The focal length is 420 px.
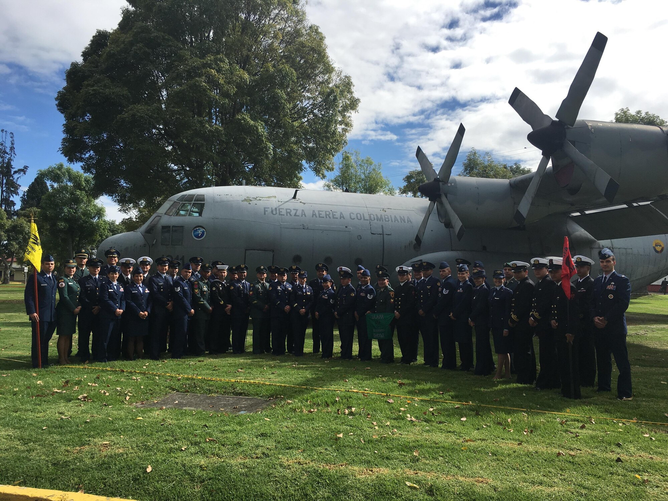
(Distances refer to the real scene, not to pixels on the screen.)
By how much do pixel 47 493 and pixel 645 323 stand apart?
66.9 ft

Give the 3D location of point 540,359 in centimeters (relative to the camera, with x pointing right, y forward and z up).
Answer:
(323, 659, -171)

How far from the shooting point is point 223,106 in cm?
2114

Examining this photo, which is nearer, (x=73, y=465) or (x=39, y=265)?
(x=73, y=465)

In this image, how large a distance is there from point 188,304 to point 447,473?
6.55m

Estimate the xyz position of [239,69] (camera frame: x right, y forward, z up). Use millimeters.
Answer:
(-4829, 21688, 9290)

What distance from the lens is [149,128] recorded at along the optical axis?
66.6ft

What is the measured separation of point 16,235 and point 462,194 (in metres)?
58.0

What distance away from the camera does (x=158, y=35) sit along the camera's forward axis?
20656mm

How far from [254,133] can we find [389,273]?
1127cm

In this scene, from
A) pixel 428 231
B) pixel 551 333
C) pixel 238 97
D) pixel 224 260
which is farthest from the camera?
pixel 238 97

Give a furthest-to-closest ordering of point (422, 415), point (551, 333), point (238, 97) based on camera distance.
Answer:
point (238, 97), point (551, 333), point (422, 415)

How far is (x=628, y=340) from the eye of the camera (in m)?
12.1

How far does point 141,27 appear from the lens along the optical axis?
2067 cm

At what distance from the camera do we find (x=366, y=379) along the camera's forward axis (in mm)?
6895

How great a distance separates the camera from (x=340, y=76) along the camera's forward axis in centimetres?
2614

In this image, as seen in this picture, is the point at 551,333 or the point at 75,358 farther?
the point at 75,358

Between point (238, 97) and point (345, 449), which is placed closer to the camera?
point (345, 449)

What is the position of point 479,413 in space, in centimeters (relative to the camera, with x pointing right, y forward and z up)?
(179, 518, -201)

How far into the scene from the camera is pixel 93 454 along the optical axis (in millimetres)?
3818

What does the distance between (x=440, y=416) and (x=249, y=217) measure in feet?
30.6

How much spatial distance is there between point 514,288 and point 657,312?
2215 centimetres

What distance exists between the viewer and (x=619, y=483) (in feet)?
11.3
